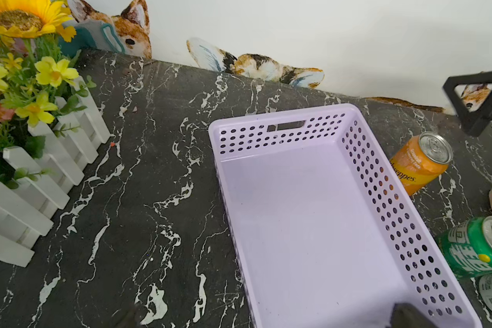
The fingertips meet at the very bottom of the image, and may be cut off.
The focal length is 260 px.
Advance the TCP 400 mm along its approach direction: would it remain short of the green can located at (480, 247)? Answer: No
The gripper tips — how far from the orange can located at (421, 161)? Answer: Approx. 378 mm
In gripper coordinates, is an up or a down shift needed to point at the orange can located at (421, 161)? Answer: Down
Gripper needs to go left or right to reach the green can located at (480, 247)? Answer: Right
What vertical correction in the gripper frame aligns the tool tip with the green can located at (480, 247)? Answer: 142 mm down
